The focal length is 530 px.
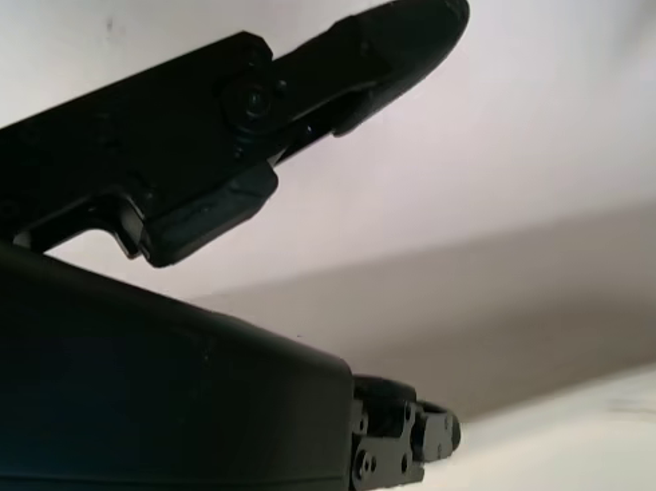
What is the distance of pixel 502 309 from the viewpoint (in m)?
1.075

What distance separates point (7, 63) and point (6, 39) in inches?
0.69

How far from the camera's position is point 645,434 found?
0.827m

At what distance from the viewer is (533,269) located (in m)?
1.102

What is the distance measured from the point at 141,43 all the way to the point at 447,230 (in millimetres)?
544

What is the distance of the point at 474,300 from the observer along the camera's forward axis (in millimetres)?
1085

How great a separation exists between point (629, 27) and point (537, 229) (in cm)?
49.2

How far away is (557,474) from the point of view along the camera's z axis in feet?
2.691

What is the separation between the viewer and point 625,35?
1.389ft

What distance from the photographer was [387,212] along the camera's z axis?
0.626 metres

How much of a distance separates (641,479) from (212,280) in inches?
28.18

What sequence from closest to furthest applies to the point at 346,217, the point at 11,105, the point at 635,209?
the point at 11,105 → the point at 346,217 → the point at 635,209

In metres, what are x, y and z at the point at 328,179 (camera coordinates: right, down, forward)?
(0.000, -0.064, 0.511)

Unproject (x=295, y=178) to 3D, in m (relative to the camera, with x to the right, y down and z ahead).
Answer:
(-0.031, -0.062, 0.489)

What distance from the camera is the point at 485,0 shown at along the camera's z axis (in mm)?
341

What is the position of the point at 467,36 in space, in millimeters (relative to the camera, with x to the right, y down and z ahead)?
(98, -147, 369)

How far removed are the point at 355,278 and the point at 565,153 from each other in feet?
1.188

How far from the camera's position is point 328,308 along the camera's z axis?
3.182 feet

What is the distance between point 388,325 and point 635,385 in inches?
17.18

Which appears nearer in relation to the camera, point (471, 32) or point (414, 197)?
point (471, 32)

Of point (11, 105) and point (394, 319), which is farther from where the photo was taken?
point (394, 319)

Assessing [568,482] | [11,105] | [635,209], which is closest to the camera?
[11,105]

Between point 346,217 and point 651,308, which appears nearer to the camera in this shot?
point 346,217
